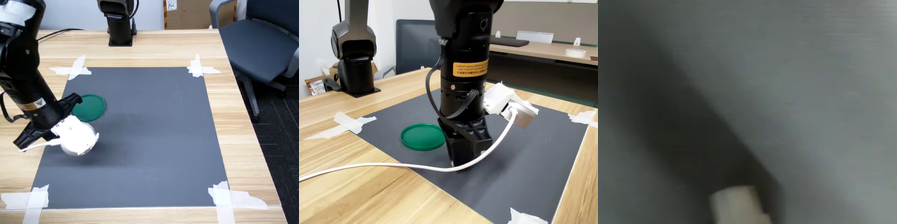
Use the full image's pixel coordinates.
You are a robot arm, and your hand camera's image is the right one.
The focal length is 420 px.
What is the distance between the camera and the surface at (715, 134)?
Roughly 3.9in from the viewpoint.
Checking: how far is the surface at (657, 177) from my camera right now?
Around 4.1in.
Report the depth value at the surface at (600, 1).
Somewhere near 3.3in.
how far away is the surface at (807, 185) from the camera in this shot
4.2in from the camera.
